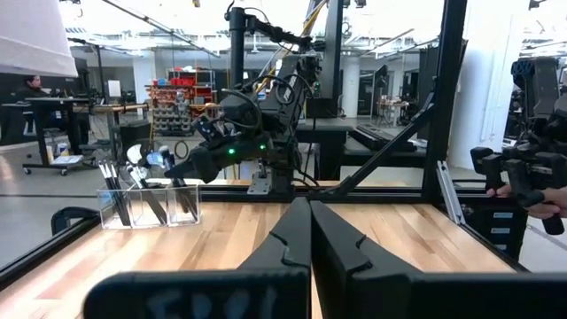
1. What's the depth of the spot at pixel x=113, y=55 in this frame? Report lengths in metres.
4.442 m.
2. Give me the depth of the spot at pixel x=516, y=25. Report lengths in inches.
127.9 in.
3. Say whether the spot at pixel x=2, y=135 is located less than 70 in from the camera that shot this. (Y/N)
N.
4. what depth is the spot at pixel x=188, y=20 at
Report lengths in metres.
4.495 m.
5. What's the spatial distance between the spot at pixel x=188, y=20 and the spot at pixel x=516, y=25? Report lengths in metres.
4.420 m.
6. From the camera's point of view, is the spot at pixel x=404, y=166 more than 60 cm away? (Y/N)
Y.
